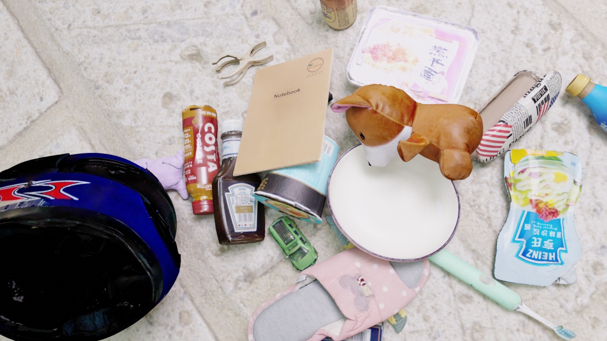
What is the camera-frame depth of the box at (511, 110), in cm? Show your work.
Edge pixels: (472, 158), (558, 72)
Physical size across the line of sight: about 17.4 cm
Size in pixels = sqrt((558 - 472)^2 + (158 - 72)^2) = 122 px
Focal length: about 440 px
Depth = focal length * physical size / size in pixels = 440 * 17.4 / 122 = 62.8 cm
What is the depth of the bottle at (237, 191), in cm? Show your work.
Edge pixels: (229, 119), (241, 244)
Physical size across the line of sight: about 19.7 cm
Size in pixels = sqrt((241 - 229)^2 + (244 - 119)^2) = 126 px
Depth = focal length * physical size / size in pixels = 440 * 19.7 / 126 = 68.8 cm
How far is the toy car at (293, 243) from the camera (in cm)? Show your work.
Edge pixels: (274, 220), (310, 266)
Physical size across the line of sight: about 8.9 cm
Size in pixels = sqrt((310 - 274)^2 + (266 - 220)^2) = 58 px
Depth = focal length * physical size / size in pixels = 440 * 8.9 / 58 = 67.5 cm
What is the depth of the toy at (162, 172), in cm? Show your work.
Edge pixels: (132, 161), (183, 161)
Physical size across the line of sight: about 8.5 cm
Size in pixels = 183 - 132 = 51 px
Depth = focal length * physical size / size in pixels = 440 * 8.5 / 51 = 73.3 cm
